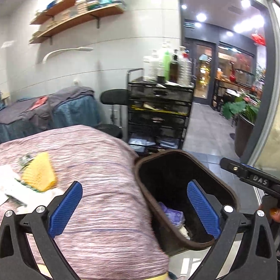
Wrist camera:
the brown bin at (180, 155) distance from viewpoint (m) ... 0.425
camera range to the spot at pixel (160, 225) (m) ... 0.251
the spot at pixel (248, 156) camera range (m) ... 1.183
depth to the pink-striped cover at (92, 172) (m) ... 0.262
